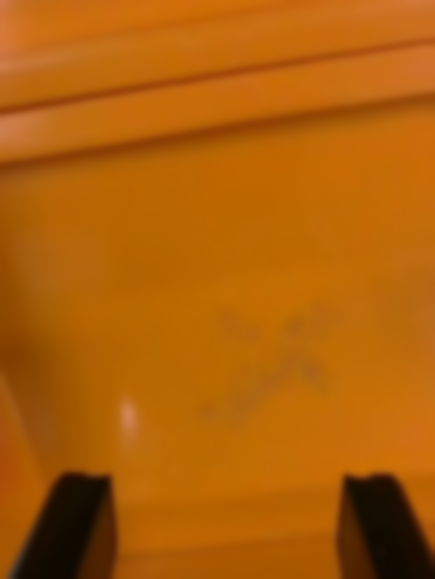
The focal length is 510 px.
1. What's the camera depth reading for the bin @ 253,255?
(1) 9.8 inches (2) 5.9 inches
1
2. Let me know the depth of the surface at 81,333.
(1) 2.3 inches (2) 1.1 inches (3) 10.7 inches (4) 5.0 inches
3
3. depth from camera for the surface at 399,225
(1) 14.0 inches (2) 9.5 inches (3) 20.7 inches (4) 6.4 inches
2
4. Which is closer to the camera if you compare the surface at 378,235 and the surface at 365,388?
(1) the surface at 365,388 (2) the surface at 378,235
2
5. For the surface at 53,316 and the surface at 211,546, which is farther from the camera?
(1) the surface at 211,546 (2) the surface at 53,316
1
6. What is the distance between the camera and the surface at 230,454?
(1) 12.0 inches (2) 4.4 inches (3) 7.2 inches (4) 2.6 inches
1
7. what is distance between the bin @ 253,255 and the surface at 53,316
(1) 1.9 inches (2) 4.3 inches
2
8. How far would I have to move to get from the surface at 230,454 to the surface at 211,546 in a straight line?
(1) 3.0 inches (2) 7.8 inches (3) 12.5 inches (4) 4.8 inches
1
